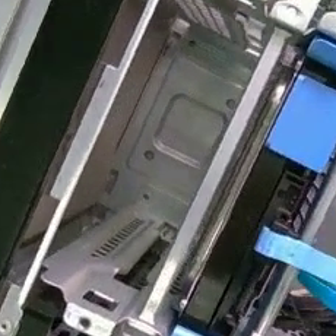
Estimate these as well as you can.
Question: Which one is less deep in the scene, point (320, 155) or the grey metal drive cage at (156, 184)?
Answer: point (320, 155)

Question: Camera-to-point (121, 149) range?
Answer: 35.0 centimeters

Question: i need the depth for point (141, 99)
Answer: 34.6 centimeters

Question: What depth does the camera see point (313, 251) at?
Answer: 17.9 centimeters

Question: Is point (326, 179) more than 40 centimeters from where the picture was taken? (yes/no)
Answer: no

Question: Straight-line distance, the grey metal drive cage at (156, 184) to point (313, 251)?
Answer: 17.9 centimeters

